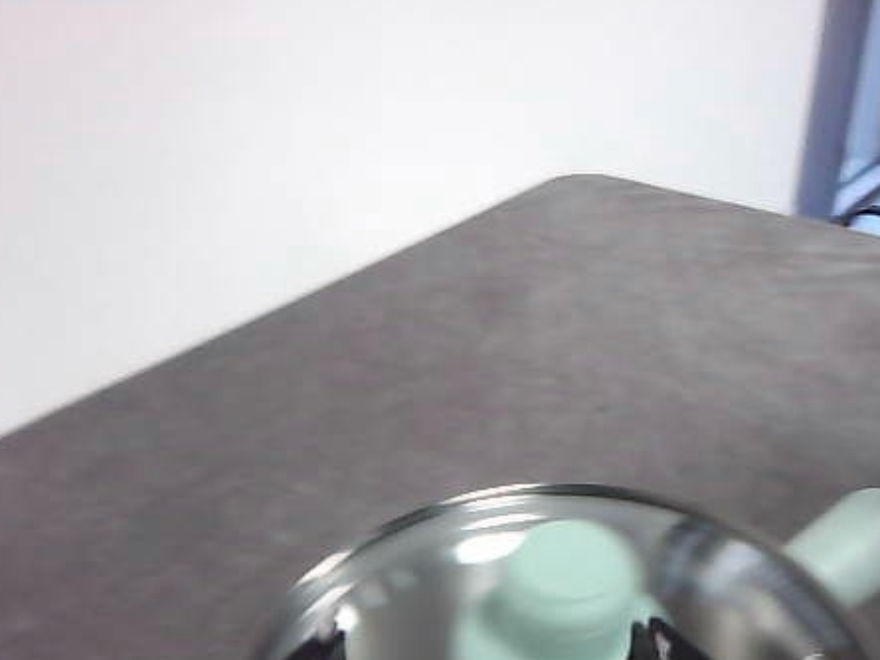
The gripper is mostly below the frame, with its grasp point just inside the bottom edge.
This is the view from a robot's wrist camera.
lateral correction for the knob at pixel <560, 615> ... right
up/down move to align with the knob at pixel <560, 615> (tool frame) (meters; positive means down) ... 0.032
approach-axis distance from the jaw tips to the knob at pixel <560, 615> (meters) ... 0.061
